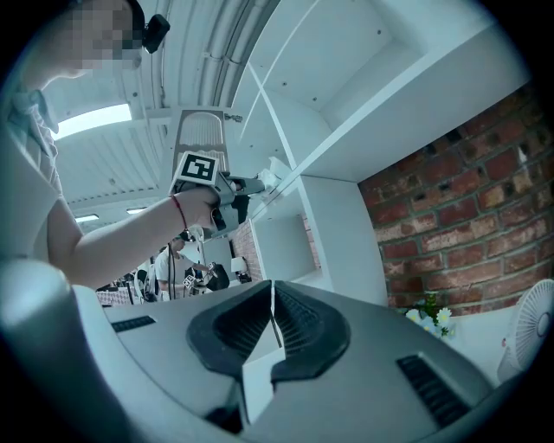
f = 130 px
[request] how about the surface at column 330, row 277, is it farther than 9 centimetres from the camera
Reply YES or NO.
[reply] YES
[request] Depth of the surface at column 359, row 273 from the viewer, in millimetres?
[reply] The depth is 229 millimetres.
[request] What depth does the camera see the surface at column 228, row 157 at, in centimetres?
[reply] I'd estimate 48.9 centimetres.
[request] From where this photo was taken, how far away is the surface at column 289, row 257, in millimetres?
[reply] I'd estimate 469 millimetres.
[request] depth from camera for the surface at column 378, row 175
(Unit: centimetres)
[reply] Estimated at 33.6 centimetres.
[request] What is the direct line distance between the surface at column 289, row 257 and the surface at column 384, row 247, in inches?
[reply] 12.9 inches
